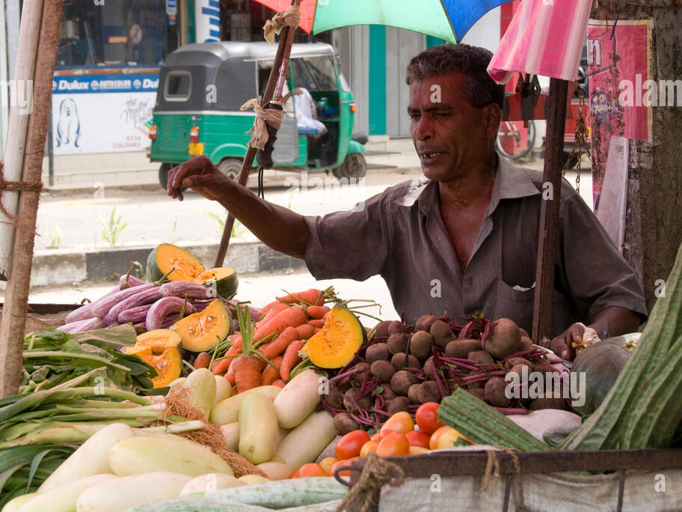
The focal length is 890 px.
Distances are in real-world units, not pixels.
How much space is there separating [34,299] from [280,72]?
13.8 ft

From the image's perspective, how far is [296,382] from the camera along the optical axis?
2.61 metres

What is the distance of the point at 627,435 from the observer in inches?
67.3

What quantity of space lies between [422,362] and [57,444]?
98 cm

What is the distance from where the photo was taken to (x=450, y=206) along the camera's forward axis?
335 cm

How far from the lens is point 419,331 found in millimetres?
2460

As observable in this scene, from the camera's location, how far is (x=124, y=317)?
3699 millimetres

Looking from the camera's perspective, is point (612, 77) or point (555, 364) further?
point (612, 77)

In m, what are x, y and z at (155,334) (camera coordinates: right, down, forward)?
(-0.69, 0.29, 3.33)

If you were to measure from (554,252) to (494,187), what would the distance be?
0.49m

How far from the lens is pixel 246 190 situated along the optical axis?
10.7 feet

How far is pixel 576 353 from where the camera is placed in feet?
8.24

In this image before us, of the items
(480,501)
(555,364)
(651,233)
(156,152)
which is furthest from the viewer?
(156,152)

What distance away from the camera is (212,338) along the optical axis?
3.37 m

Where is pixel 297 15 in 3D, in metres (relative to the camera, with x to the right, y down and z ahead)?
(-0.19, -1.06, 3.91)

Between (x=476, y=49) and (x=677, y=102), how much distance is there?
3.41ft

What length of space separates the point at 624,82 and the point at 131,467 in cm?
279

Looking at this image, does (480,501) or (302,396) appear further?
(302,396)

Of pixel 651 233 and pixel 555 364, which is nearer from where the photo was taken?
pixel 555 364

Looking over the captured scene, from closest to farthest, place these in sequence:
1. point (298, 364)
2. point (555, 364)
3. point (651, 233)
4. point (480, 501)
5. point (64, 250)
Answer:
point (480, 501)
point (555, 364)
point (298, 364)
point (651, 233)
point (64, 250)

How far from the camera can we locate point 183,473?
207 centimetres

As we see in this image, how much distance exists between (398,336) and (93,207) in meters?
9.60

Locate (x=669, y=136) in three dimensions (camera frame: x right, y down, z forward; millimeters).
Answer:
(1408, -512, 3836)
